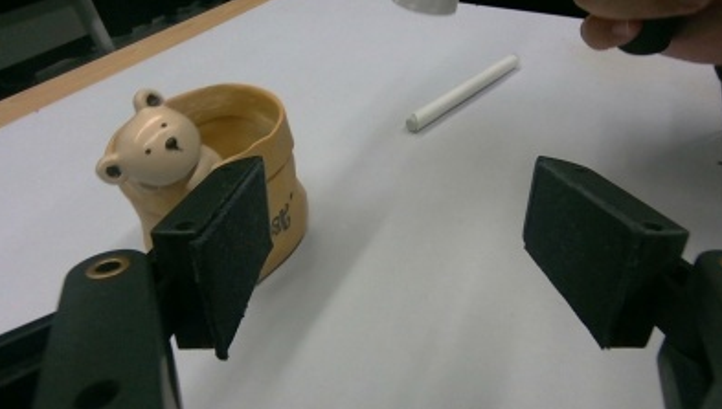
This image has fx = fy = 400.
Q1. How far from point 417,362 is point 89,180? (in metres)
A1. Just about 0.252 metres.

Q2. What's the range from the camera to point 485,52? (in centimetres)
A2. Roughly 38.7 centimetres from the viewpoint.

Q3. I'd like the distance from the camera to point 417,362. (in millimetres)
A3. It's about 177 millimetres away.

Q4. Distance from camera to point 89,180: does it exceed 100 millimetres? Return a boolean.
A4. True

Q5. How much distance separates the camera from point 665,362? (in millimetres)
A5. 73 millimetres.

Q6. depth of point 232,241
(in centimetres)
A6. It's roughly 8.6 centimetres from the lens.

